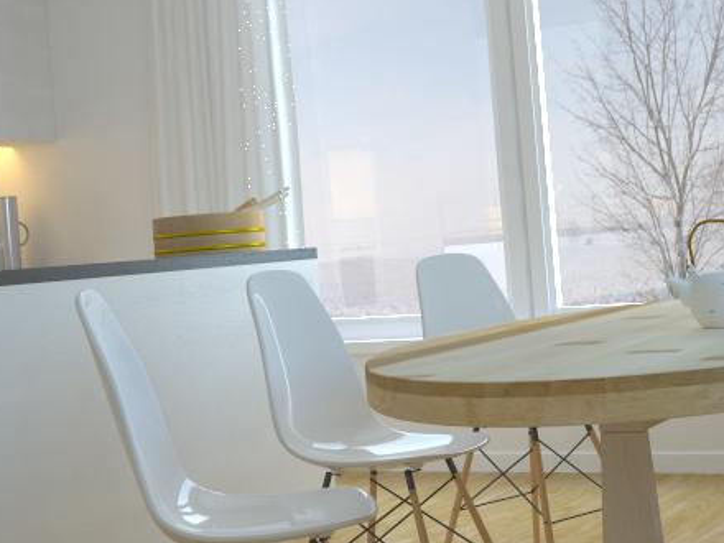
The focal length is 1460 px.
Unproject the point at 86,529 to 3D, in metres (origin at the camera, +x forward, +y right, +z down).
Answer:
(3.90, -0.73, 0.68)

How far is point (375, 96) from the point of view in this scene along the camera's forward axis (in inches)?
242

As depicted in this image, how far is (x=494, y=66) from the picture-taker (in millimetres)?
5840

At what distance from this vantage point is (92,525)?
12.9ft

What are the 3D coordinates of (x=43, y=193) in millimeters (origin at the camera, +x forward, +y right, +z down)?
(6939, -1520, -374)

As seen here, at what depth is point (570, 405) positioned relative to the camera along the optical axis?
209 cm

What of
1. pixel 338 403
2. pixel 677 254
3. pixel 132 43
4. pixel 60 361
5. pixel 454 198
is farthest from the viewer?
pixel 132 43

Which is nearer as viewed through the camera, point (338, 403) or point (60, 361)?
point (338, 403)

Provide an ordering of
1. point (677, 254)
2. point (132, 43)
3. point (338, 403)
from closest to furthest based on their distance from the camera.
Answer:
point (338, 403) < point (677, 254) < point (132, 43)

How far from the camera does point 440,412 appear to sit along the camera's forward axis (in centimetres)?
221

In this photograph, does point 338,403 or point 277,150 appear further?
point 277,150

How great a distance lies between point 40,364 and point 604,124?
107 inches

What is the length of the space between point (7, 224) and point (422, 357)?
14.7 feet

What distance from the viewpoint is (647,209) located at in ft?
18.4

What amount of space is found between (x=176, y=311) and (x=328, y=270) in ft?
6.73

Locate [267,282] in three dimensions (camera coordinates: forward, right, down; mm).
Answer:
(3464, -225, 25)

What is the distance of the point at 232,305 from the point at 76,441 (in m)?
0.84

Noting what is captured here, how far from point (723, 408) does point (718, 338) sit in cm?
51

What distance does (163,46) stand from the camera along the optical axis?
649cm

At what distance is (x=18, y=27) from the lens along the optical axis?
670 cm

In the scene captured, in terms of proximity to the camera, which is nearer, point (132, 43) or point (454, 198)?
point (454, 198)

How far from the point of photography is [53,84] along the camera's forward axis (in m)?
6.88

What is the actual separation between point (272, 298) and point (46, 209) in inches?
146
